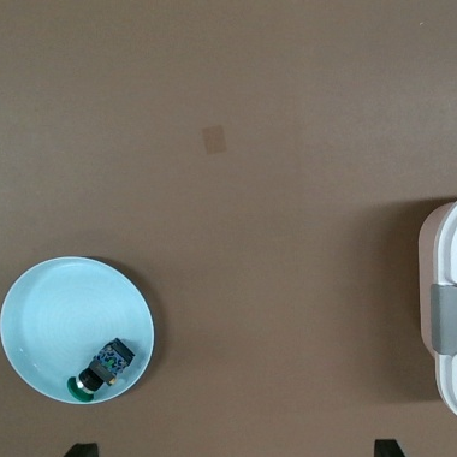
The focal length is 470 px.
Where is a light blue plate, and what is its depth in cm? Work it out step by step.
Location: (69, 304)
Edges: (0, 330), (153, 330)
Size in the image = 153 - 0 = 153 px
Real size ≈ 18.6 cm
Distance from the camera = focal length * real size / size in the image = 470 * 18.6 / 153 = 57.1 cm
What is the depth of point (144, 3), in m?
0.516
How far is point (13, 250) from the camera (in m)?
0.563
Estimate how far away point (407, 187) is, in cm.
55.2
